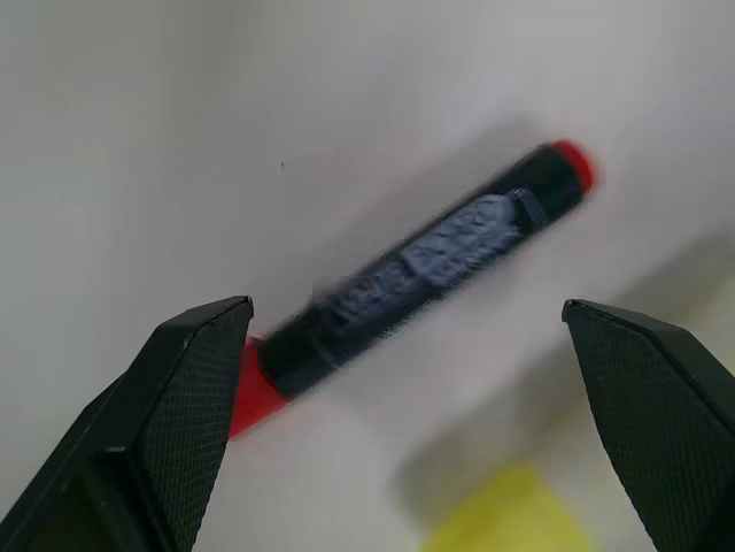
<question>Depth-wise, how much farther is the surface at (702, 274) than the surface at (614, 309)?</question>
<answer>Around 2.2 cm</answer>
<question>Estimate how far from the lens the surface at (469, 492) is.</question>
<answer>Around 11.1 cm</answer>
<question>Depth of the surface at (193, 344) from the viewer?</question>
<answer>Around 7.0 cm</answer>
